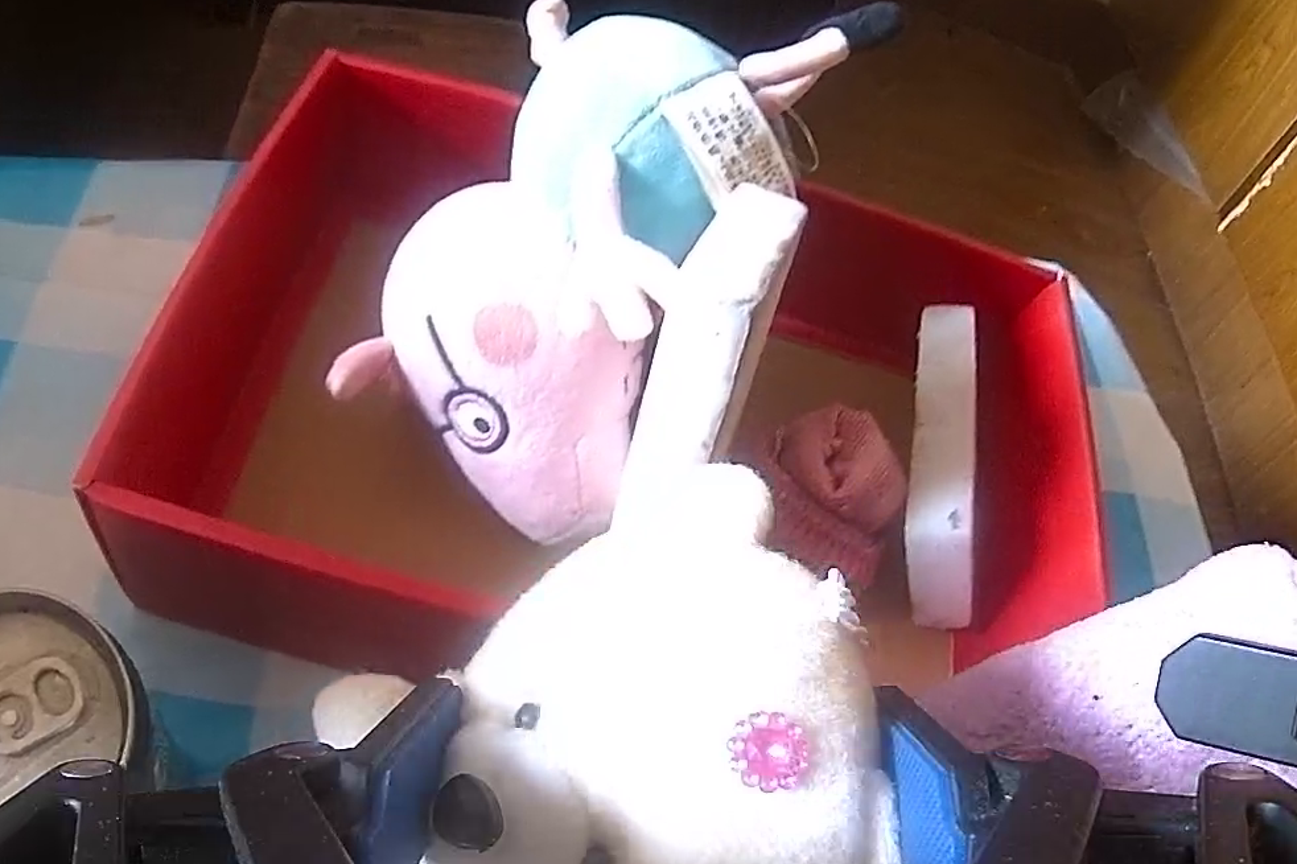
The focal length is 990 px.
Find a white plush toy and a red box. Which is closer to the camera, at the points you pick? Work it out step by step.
White plush toy: pixel (667, 782), depth ~ 11.9 cm
Red box: pixel (366, 144), depth ~ 33.1 cm
Comparison: 11.9 < 33.1
Answer: white plush toy
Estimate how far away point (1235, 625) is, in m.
0.16
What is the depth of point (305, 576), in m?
0.22
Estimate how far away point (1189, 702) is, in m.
0.15
